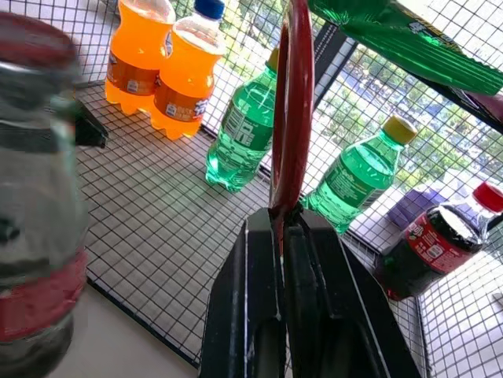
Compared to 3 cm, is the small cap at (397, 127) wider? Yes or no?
no

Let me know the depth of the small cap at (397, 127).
It's 29.4 cm away.

